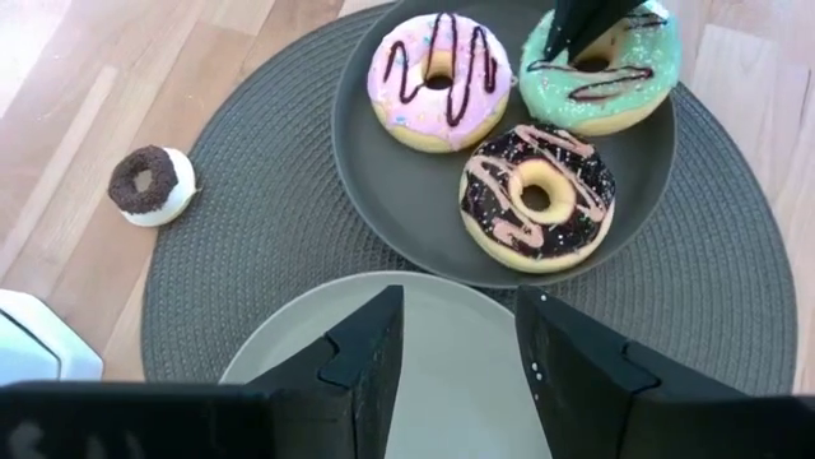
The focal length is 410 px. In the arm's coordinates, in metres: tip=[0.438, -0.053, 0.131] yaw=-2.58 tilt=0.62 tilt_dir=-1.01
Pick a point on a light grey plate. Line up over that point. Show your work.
Light grey plate: pixel (439, 384)
Spot straight below the gripper: (430, 328)
Offset right in the image ≈ 0.004 m
Offset up in the image ≈ -0.029 m
Image right, in the arm's axes = (cos(yaw), sin(yaw)) = (cos(-2.58), sin(-2.58)) = (-0.846, -0.533)
Image up, in the arm's axes = (-sin(yaw), cos(yaw)) = (0.533, -0.846)
Move = offset right × image right + offset up × image up = 0.004 × (-0.846, -0.533) + (-0.029) × (0.533, -0.846) = (-0.019, 0.022) m
Goal = tip + move = (0.438, -0.053) + (-0.019, 0.022) = (0.419, -0.031) m
Distance to move = √((-0.019)² + 0.022²) = 0.029 m
Lined up before moving (within 0.02 m)? 0.029 ≥ 0.02, so no
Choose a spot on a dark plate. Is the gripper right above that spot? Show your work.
Dark plate: pixel (383, 191)
Spot straight below the gripper: (430, 328)
Offset right in the image ≈ -0.026 m
Offset up in the image ≈ 0.077 m
Image right, in the arm's axes = (cos(yaw), sin(yaw)) = (cos(-2.58), sin(-2.58)) = (-0.846, -0.533)
Image up, in the arm's axes = (-sin(yaw), cos(yaw)) = (0.533, -0.846)
Move = offset right × image right + offset up × image up = -0.026 × (-0.846, -0.533) + 0.077 × (0.533, -0.846) = (0.063, -0.051) m
Goal = tip + move = (0.438, -0.053) + (0.063, -0.051) = (0.501, -0.104) m
Distance to move = √(0.063² + (-0.051)²) = 0.081 m
Lined up (within 0.02 m)? 0.081 ≥ 0.02, so no
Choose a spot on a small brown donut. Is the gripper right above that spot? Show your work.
Small brown donut: pixel (150, 185)
Spot straight below the gripper: (430, 328)
Offset right in the image ≈ -0.157 m
Offset up in the image ≈ 0.077 m
Image right, in the arm's axes = (cos(yaw), sin(yaw)) = (cos(-2.58), sin(-2.58)) = (-0.846, -0.533)
Image up, in the arm's axes = (-sin(yaw), cos(yaw)) = (0.533, -0.846)
Move = offset right × image right + offset up × image up = -0.157 × (-0.846, -0.533) + 0.077 × (0.533, -0.846) = (0.174, 0.019) m
Goal = tip + move = (0.438, -0.053) + (0.174, 0.019) = (0.612, -0.034) m
Distance to move = √(0.174² + 0.019²) = 0.175 m
Lined up (within 0.02 m)? 0.175 ≥ 0.02, so no
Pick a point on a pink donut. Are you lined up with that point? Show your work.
Pink donut: pixel (439, 79)
Spot straight below the gripper: (430, 328)
Offset right in the image ≈ 0.007 m
Offset up in the image ≈ 0.140 m
Image right, in the arm's axes = (cos(yaw), sin(yaw)) = (cos(-2.58), sin(-2.58)) = (-0.846, -0.533)
Image up, in the arm's axes = (-sin(yaw), cos(yaw)) = (0.533, -0.846)
Move = offset right × image right + offset up × image up = 0.007 × (-0.846, -0.533) + 0.140 × (0.533, -0.846) = (0.069, -0.122) m
Goal = tip + move = (0.438, -0.053) + (0.069, -0.122) = (0.507, -0.175) m
Distance to move = √(0.069² + (-0.122)²) = 0.140 m
Lined up (within 0.02 m)? 0.140 ≥ 0.02, so no
